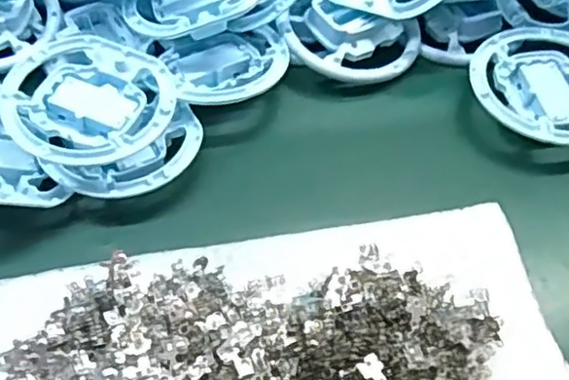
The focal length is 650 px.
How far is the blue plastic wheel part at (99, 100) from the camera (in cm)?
40.5
